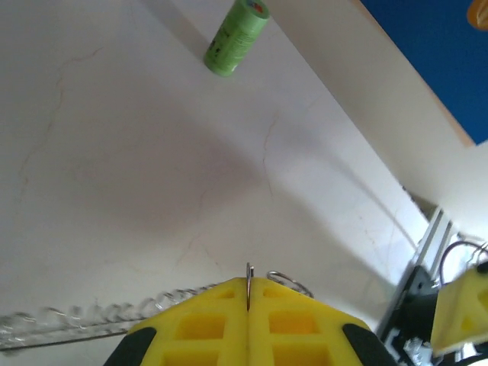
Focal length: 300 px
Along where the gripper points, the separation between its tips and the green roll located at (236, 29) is 37 cm.
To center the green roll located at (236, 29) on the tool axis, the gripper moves 1 cm to the left and 8 cm up.
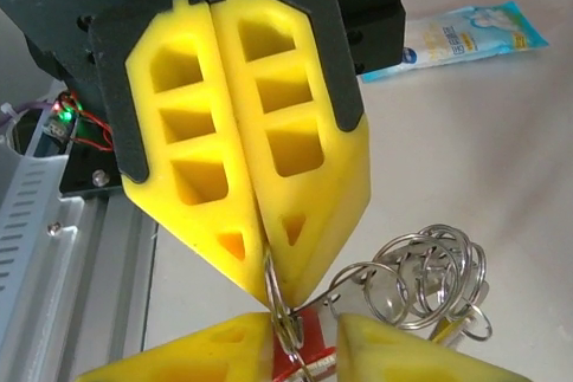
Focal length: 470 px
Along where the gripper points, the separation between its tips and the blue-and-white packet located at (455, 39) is 39 cm.
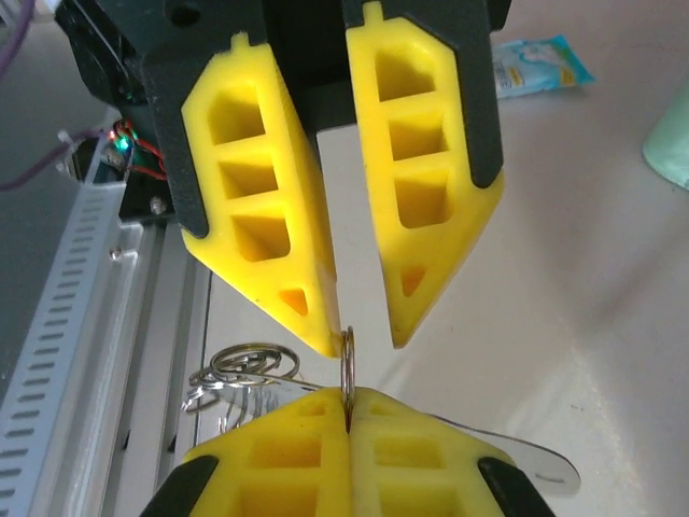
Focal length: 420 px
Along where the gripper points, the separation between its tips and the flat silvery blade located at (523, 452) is 9 cm.
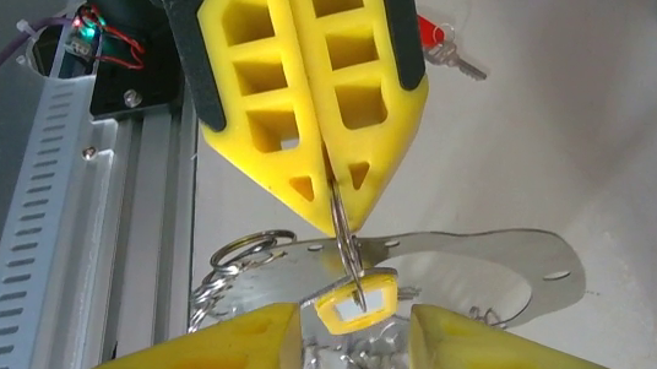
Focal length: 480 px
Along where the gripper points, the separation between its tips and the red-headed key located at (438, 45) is 31 cm.
